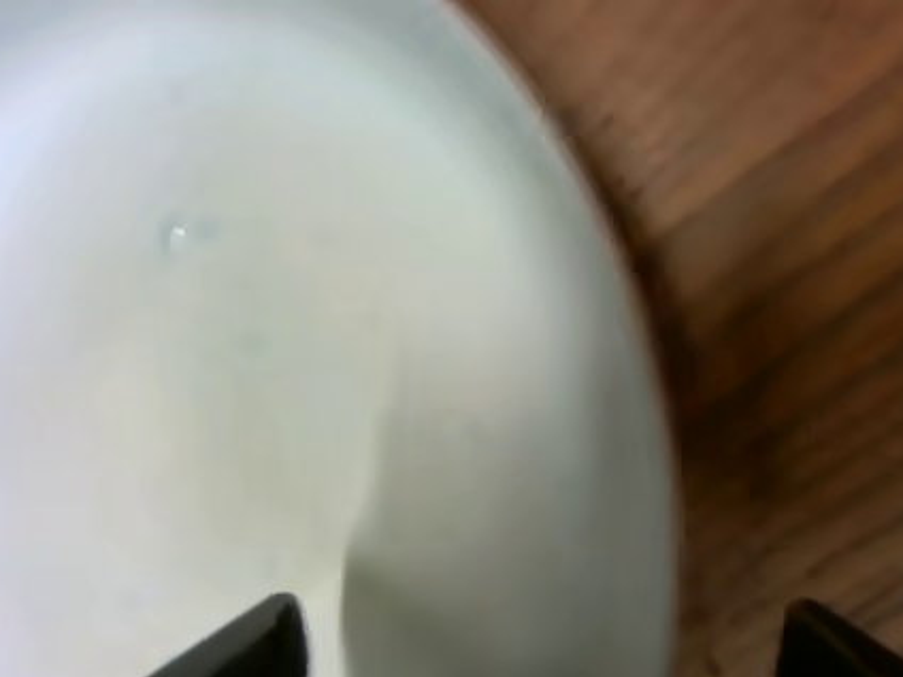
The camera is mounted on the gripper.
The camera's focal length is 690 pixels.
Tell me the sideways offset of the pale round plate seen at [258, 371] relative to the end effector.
Left 0.050 m
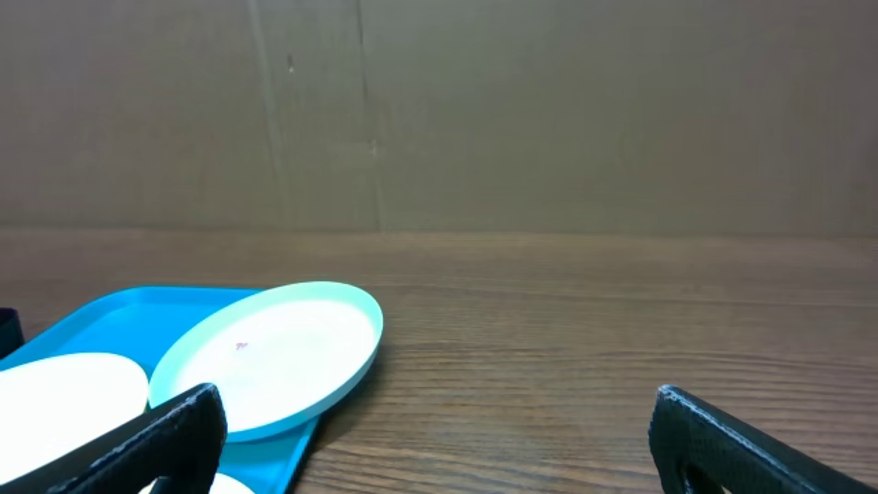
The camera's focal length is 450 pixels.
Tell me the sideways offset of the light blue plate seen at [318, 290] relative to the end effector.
Left 0.116 m
